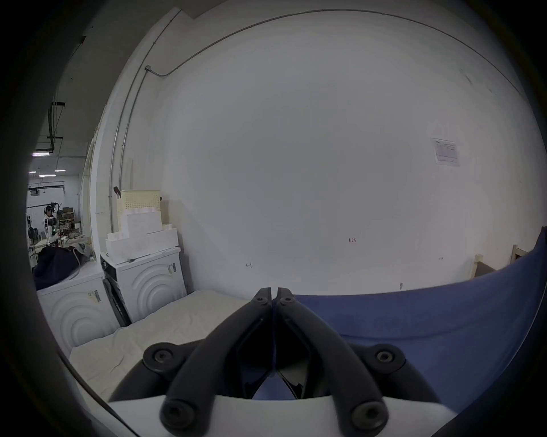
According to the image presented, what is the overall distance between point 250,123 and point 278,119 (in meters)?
0.202

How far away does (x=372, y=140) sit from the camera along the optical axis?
0.709m

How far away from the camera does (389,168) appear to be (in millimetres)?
696

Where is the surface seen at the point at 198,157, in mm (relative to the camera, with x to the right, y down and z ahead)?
(-604, -492, 1138)

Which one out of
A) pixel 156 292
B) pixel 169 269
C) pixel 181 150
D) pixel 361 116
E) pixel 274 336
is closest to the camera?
pixel 274 336

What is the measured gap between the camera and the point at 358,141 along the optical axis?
29.10 inches

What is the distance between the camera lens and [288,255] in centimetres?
94.2

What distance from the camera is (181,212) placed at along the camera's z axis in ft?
4.140

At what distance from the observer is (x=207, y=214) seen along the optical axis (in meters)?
1.145

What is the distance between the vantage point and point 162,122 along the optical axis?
4.360 feet

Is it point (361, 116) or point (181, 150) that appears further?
point (181, 150)

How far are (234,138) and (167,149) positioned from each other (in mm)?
872

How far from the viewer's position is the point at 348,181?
0.786m

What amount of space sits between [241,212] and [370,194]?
0.779m

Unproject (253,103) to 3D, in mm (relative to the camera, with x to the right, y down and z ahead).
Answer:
(-144, -799, 929)

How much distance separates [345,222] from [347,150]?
39.5cm

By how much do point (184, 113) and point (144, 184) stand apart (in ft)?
3.168

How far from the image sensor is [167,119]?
4.235ft

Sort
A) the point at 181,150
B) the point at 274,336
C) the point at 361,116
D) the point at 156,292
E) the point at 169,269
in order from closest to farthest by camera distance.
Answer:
the point at 274,336 → the point at 361,116 → the point at 156,292 → the point at 169,269 → the point at 181,150

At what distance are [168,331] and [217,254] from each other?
0.653 metres

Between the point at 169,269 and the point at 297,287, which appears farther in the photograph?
the point at 169,269

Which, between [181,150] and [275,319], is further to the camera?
[181,150]

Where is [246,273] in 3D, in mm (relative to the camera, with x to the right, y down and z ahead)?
(-188, 374, 1059)
